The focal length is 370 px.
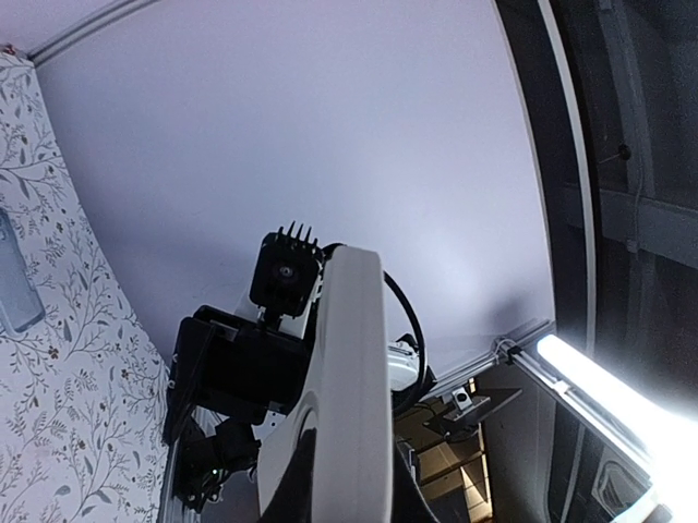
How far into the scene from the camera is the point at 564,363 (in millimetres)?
689

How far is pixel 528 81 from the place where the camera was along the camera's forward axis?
2.224 m

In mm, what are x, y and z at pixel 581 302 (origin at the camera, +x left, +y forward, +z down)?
(-1901, 2571, 372)

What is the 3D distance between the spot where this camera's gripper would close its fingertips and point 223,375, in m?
0.166

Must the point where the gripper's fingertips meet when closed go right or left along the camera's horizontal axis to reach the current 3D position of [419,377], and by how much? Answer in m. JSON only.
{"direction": "right", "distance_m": 0.107}

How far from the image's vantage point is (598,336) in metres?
2.287

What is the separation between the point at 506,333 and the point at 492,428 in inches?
173.01

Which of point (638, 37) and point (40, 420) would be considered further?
point (638, 37)

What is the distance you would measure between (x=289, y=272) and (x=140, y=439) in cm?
44.9

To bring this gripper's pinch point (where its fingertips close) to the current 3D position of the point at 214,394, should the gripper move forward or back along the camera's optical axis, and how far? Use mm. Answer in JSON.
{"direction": "forward", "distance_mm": 136}

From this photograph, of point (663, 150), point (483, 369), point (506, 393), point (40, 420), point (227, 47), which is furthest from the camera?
point (663, 150)

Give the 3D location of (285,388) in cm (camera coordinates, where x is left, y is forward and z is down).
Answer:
(4.1, 24.0, 9.0)

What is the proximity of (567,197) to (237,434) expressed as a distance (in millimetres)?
2715

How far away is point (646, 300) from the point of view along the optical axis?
1.968 metres

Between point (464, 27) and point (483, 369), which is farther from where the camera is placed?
point (483, 369)

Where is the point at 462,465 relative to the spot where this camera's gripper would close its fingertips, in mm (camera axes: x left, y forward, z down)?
(-1828, 4887, 3218)

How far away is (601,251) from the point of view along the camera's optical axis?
2.072 meters

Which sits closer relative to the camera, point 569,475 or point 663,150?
point 663,150

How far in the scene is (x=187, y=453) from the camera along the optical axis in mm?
541

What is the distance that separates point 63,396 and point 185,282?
14.06 inches

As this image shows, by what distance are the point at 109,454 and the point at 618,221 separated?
106.50 inches

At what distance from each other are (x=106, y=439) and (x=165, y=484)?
0.443ft

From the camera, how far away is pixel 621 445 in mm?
494

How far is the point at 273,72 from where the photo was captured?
1.992 ft

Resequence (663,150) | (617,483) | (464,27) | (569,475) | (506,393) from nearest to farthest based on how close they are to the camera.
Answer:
(464,27) < (506,393) < (663,150) < (617,483) < (569,475)

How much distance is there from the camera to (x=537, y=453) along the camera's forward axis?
362.0 centimetres

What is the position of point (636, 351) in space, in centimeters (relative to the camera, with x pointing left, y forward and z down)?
(-216.6, 212.6, 70.9)
